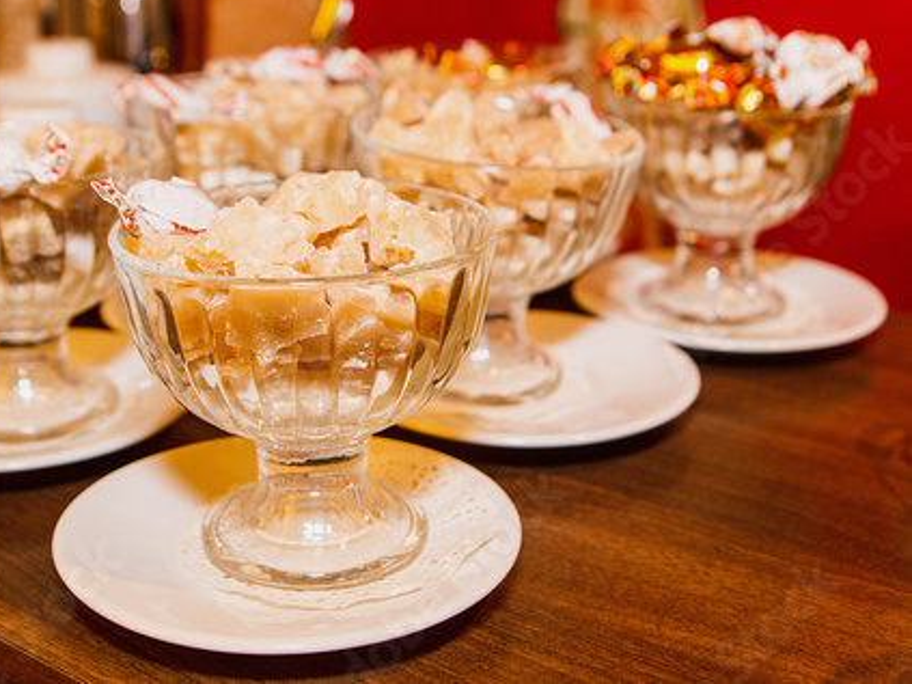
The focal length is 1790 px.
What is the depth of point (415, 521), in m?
0.56
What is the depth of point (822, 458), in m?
0.63
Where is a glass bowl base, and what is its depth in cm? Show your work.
Pixel: (313, 536)
Edges: (203, 538), (425, 531)
Size in the image = sqrt((425 - 203)^2 + (538 - 531)^2) = 222 px
Real size: about 6.8 cm
Distance = focal length * real size / size in the image = 1790 * 6.8 / 222 = 54.8 cm
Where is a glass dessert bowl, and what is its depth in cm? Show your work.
Pixel: (309, 354)
Edges: (296, 583), (322, 178)
Size in the image = sqrt((322 - 296)^2 + (583 - 178)^2) = 406 px
Real size: about 11.7 cm
Distance = focal length * real size / size in the image = 1790 * 11.7 / 406 = 51.6 cm
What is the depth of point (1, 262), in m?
0.62
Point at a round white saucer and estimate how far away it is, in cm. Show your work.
Pixel: (233, 620)
Edges: (52, 555), (518, 551)
Size in the image = sqrt((518 - 52)^2 + (555 - 551)^2) = 466 px
Real size: about 13.9 cm
Distance = focal length * real size / size in the image = 1790 * 13.9 / 466 = 53.4 cm
